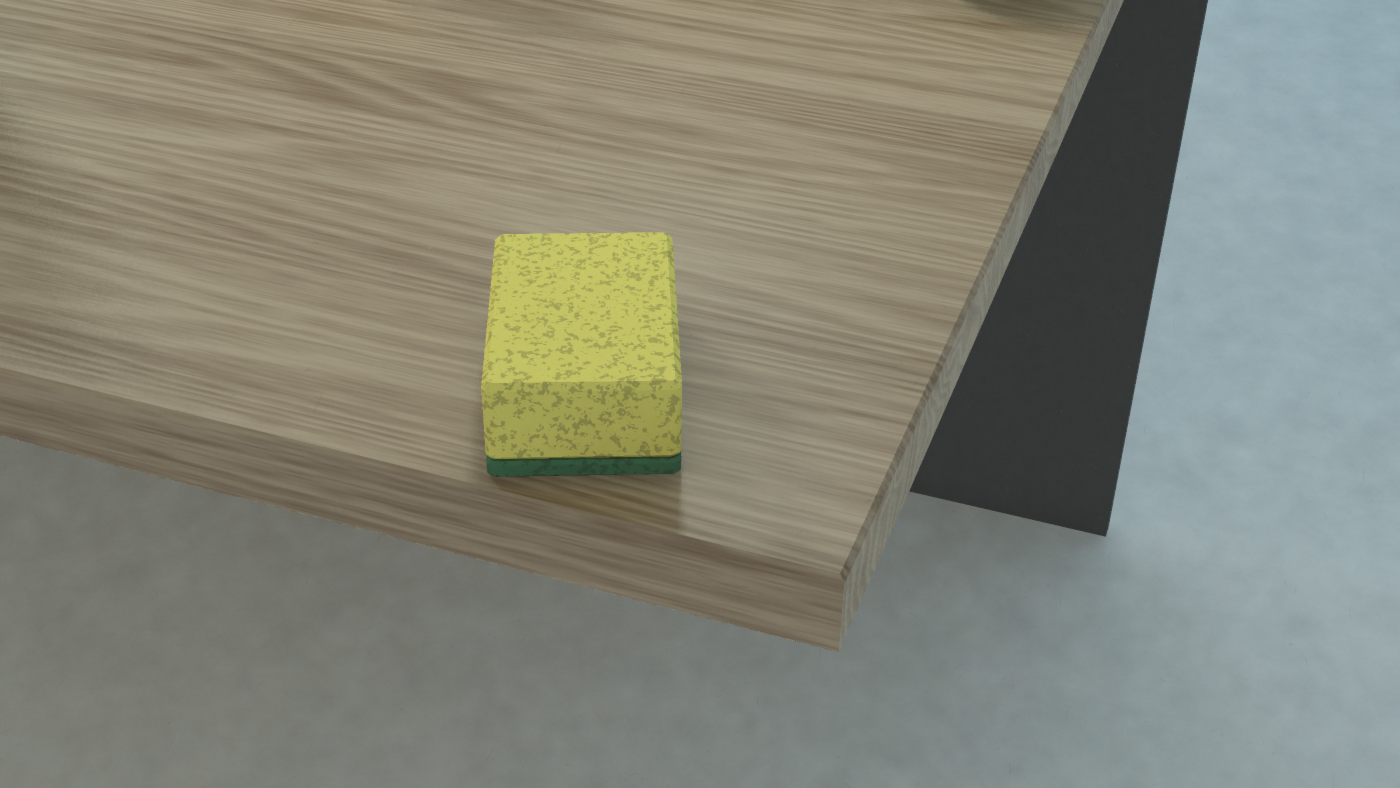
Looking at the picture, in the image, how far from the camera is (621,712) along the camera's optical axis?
1.634 meters

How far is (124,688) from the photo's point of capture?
5.412 ft

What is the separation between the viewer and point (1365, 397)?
2.064m

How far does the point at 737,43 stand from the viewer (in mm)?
806

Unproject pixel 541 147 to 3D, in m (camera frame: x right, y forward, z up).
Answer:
(-0.064, 0.720, 0.100)

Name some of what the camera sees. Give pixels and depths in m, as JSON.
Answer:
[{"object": "sponge", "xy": [582, 356], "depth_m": 0.536}]

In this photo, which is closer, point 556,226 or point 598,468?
point 598,468

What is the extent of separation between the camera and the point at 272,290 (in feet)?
2.061

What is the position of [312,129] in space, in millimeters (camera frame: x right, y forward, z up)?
(-159, 730, 108)

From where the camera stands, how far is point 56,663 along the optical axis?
1.675 meters

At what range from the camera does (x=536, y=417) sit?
1.737 feet

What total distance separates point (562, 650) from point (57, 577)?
0.517 m

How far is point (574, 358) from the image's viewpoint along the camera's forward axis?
1.756 feet

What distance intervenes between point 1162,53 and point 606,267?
1.093 metres

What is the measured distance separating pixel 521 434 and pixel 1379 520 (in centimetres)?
155.5

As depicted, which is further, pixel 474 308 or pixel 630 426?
pixel 474 308

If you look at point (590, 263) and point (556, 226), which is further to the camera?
point (556, 226)
